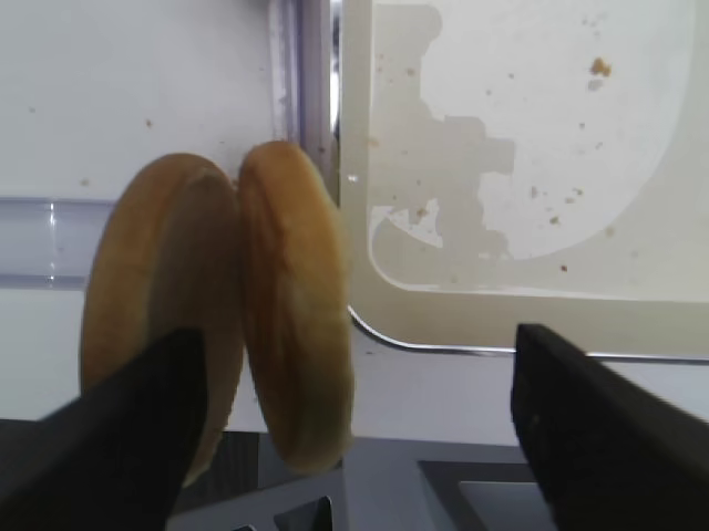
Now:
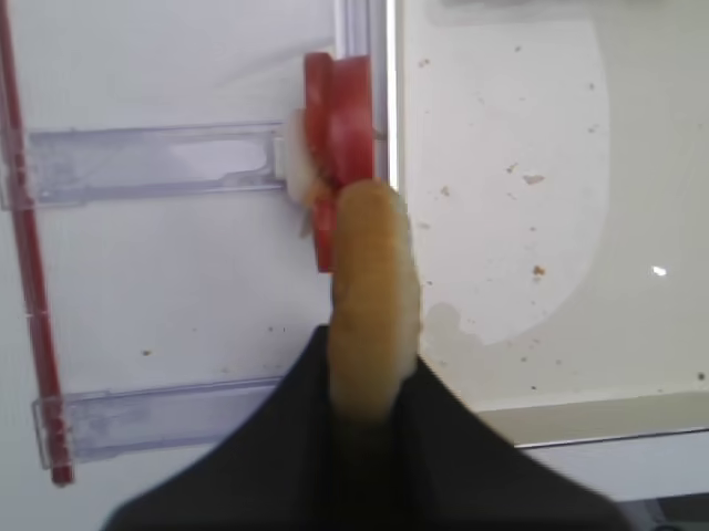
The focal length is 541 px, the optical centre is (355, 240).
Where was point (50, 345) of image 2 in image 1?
out of view
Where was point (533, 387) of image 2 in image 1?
[559, 266]
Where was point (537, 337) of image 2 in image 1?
[580, 185]
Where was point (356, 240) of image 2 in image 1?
moved
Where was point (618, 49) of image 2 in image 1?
out of view
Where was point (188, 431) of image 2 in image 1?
[30, 267]
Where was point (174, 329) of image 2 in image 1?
out of view
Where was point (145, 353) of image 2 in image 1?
out of view
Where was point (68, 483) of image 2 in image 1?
out of view
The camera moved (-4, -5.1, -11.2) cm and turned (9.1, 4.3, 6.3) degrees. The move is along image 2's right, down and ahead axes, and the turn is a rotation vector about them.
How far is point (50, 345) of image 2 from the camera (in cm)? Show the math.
Same point in image 1: out of view, so can't triangulate
Estimated depth ≈ 28.7 cm
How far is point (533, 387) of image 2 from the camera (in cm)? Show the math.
Same point in image 1: (559, 266)
Lens distortion: small
With the camera's turn undone = (559, 266) rotated by (-9.1, -4.3, -6.3) degrees = (523, 331)
Disparity in y = 331 - 387 = -56 px
Pixels from centre = 331 - 240 = 91 px
Depth = (focal length × move down - pixels from centre × move ahead) / disparity = (541 × (-5.1) - 91 × (-11.2)) / (-56) = (-2759.1 - (-1019.2)) / (-56) = -1739.9 / (-56) = 31.1 cm
